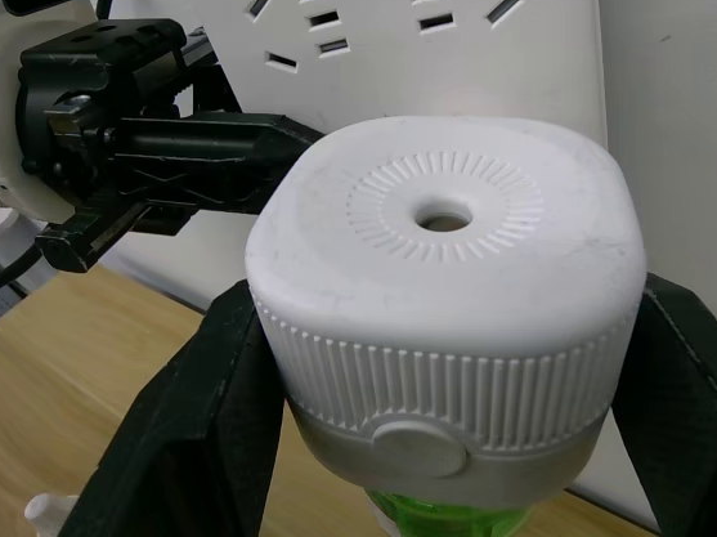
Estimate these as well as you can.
> How wide is the white mosquito repellent heater from the gripper's point of view in centimeters?
5.0 centimeters
> Please tell me whether the green liquid bottle or the white mosquito repellent heater is farther from the camera.
the green liquid bottle
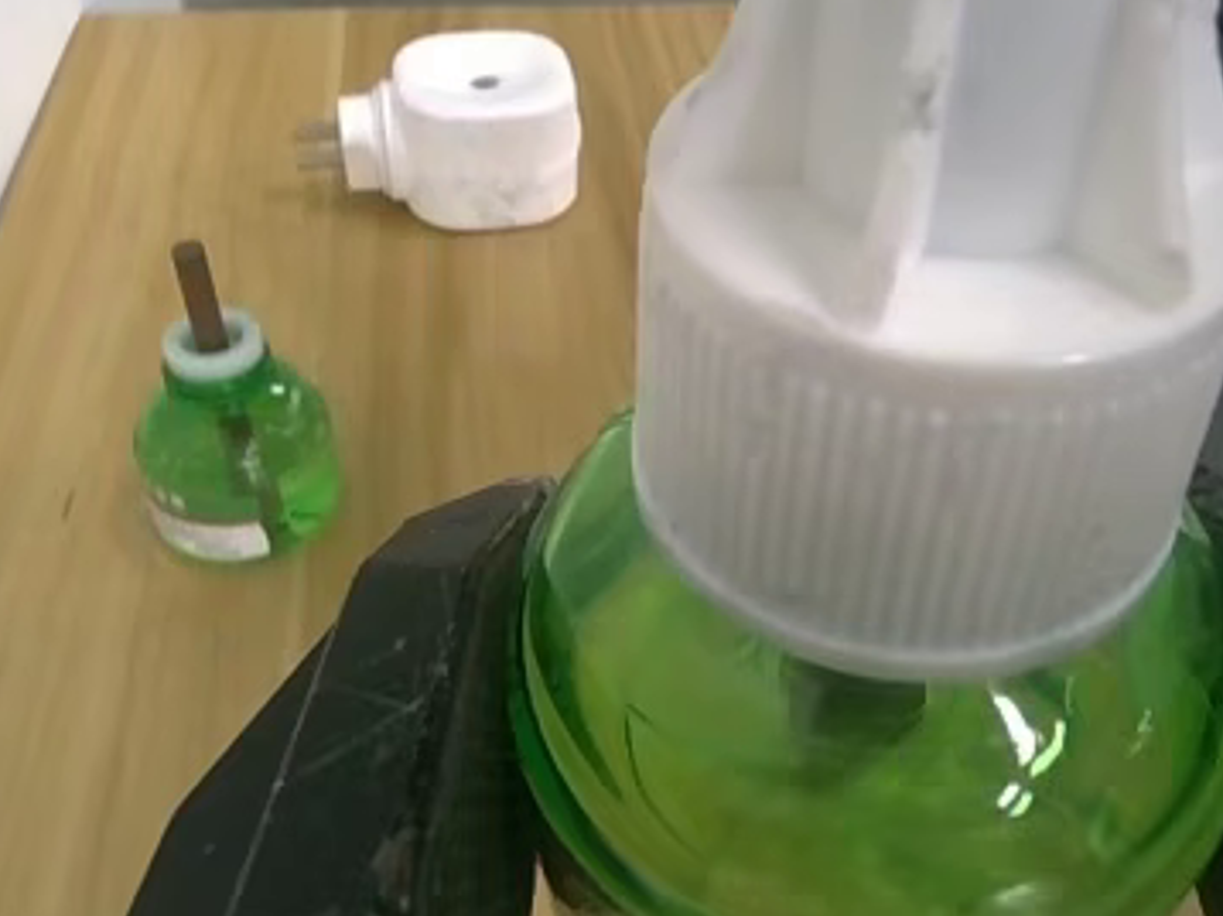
> How wide is the white heater from the gripper's point of view in centimeters?
5.7 centimeters
> Please tell me whether the white cap or the uncapped liquid bottle is farther from the camera.
the uncapped liquid bottle
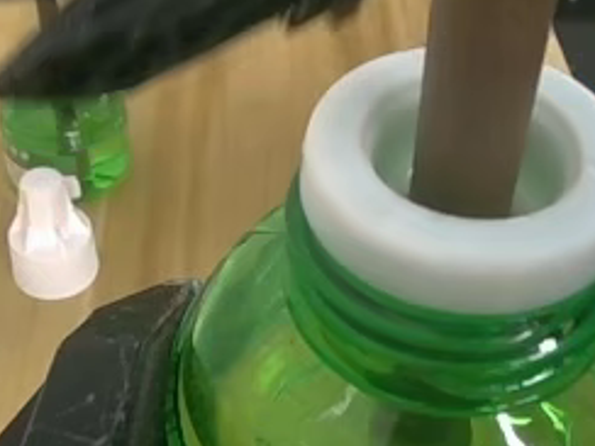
> How wide is the white cap from the gripper's point of view in centimeters?
2.4 centimeters
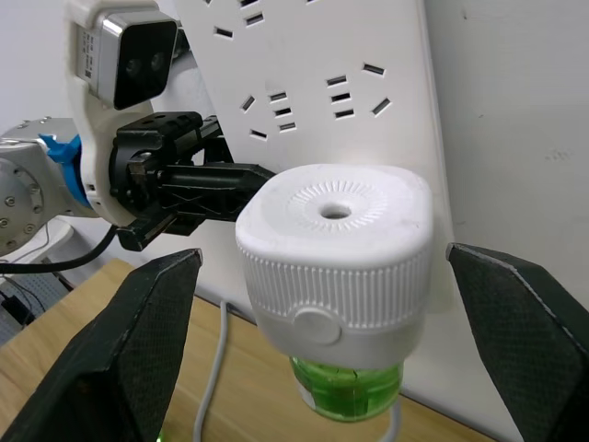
> How wide is the mosquito repellent heater from the gripper's point of view in centimeters?
5.1 centimeters
